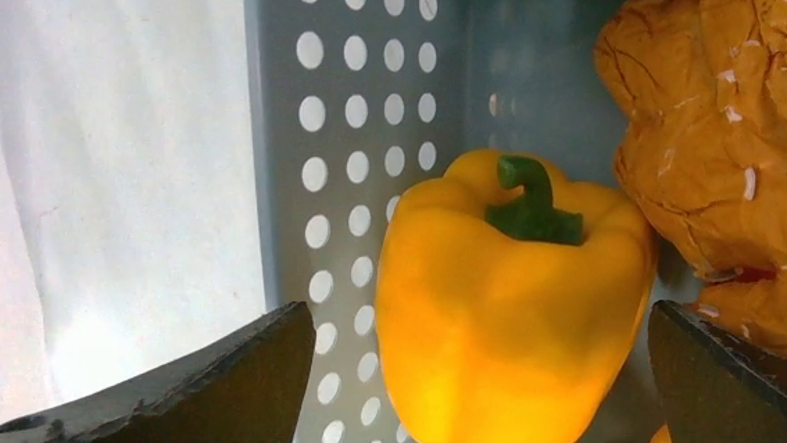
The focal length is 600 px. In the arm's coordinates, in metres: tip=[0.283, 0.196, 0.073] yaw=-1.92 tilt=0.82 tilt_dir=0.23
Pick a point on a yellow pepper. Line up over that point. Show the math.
Yellow pepper: pixel (507, 315)
Spot straight below the gripper: (480, 317)
Error right in the picture ≈ 0.014 m
Error up in the picture ≈ 0.006 m
Picture right, in the arm's axes = (cos(yaw), sin(yaw)) = (cos(-1.92), sin(-1.92)) = (-0.342, -0.940)
Picture up, in the arm's axes = (-sin(yaw), cos(yaw)) = (0.940, -0.342)
Move = error right · picture right + error up · picture up = 0.014 · (-0.342, -0.940) + 0.006 · (0.940, -0.342) = (0.001, -0.015) m
Goal = tip + move = (0.283, 0.196) + (0.001, -0.015) = (0.284, 0.181) m
Distance to move = √(0.001² + (-0.015)²) = 0.015 m
Lined up before moving (within 0.02 m)? 0.015 < 0.02, so yes
